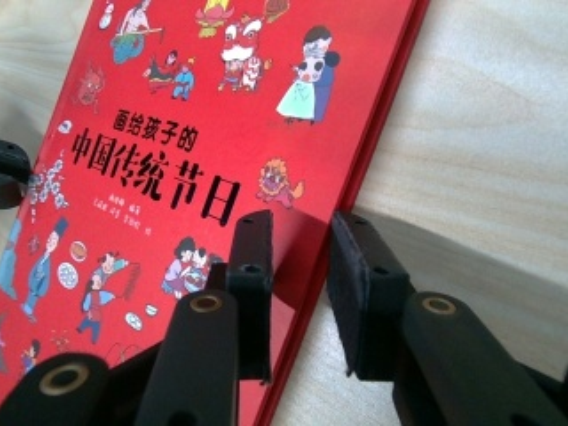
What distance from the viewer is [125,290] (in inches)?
5.62

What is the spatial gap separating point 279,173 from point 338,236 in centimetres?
3.1

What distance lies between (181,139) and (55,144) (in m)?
0.097

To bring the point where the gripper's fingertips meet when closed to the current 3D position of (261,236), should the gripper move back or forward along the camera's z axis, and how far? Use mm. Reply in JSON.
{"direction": "back", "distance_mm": 29}

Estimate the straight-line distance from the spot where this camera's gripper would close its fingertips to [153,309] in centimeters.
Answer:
5.7

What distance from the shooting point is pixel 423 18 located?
0.108 metres

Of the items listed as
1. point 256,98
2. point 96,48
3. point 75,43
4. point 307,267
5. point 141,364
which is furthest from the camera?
point 75,43

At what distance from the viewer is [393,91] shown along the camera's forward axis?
10.3cm

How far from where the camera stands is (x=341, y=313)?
3.22 inches

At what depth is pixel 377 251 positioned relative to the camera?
0.073m

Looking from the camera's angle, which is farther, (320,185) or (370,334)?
(320,185)

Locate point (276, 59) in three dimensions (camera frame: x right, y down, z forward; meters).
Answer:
(-0.003, -0.048, 0.119)

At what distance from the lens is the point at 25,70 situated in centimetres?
24.9

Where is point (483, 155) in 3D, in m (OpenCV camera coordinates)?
(0.051, -0.015, 0.101)

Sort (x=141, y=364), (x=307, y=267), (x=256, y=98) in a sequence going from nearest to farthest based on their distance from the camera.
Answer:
(x=141, y=364) → (x=307, y=267) → (x=256, y=98)

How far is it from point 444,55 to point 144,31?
0.132 m

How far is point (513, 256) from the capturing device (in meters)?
0.094

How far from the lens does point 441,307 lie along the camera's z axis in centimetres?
6.6

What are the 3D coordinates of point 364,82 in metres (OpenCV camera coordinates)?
(0.020, -0.033, 0.099)

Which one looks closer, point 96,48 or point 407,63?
point 407,63

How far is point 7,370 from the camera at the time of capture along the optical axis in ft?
0.583

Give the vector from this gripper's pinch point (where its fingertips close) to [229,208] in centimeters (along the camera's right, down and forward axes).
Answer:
(-1.9, -0.8, 0.6)

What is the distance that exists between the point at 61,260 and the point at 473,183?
170 millimetres

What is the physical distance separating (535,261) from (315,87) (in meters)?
0.069

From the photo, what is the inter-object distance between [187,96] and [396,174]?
86 millimetres

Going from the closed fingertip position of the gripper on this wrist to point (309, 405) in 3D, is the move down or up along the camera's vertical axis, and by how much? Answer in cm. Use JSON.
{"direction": "down", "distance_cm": 4.9}

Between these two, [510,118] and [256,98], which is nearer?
[510,118]
